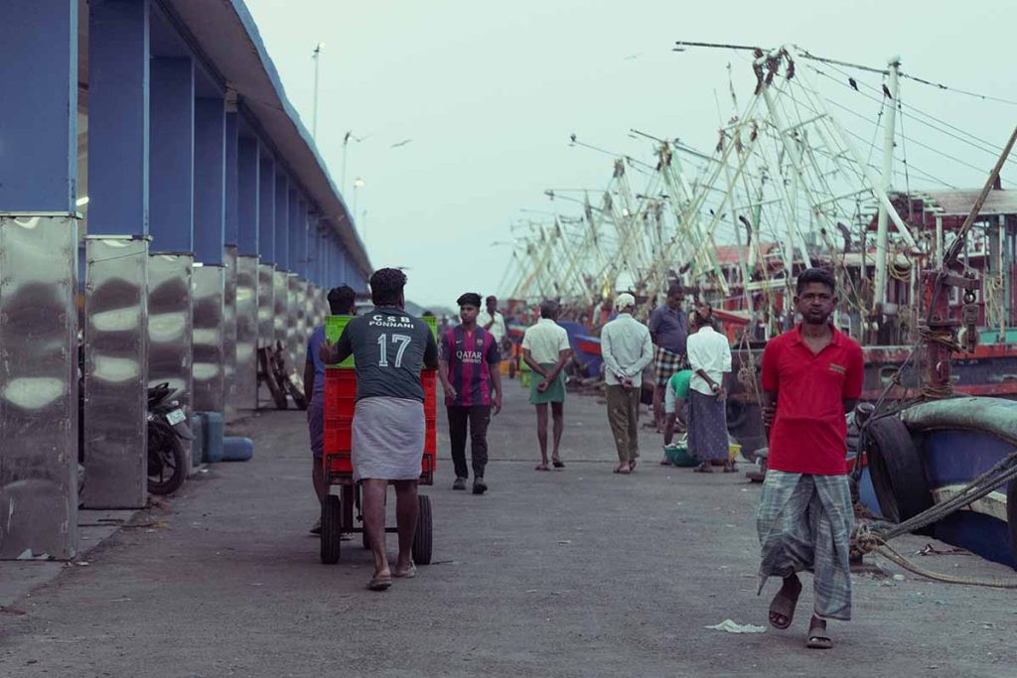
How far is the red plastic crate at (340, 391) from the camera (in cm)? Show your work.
Edge pixels: (342, 368), (339, 419)
Physical size ≈ 32.0 cm
Size in the image = √((342 − 339)² + (419 − 368)²) = 51 px
Focal length ≈ 1590 px
Distance from the camera = focal length × physical size / size in the image = 1590 × 32.0 / 51 = 997.6 cm
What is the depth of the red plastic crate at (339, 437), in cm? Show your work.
Edge pixels: (337, 420), (337, 453)
Physical size ≈ 20.4 cm
Size in the image = 453 − 420 = 33 px
Distance from the camera = focal length × physical size / size in the image = 1590 × 20.4 / 33 = 982.9 cm
